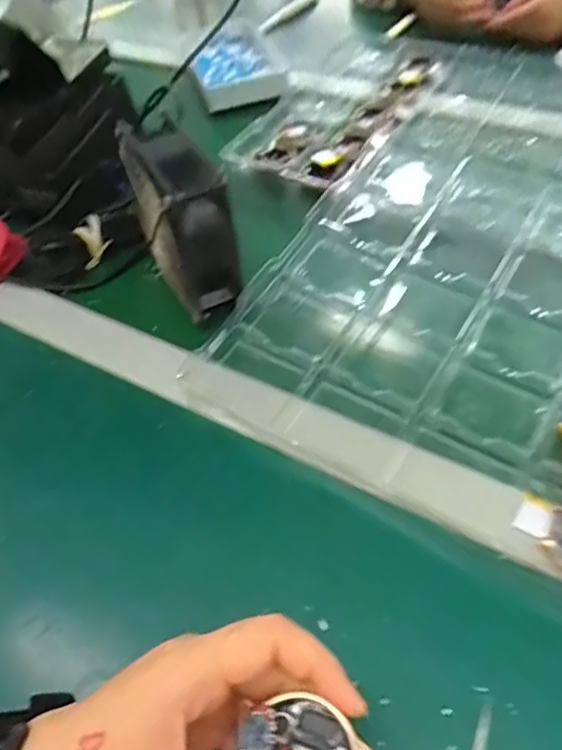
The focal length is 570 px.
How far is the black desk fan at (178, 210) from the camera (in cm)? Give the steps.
Edges: (161, 131), (215, 312)
Actual span: about 14.2 cm
Apparent span = sqrt((215 - 161)^2 + (312 - 131)^2) = 189 px
Distance from the camera = focal length * actual span / apparent span = 570 * 14.2 / 189 = 42.8 cm
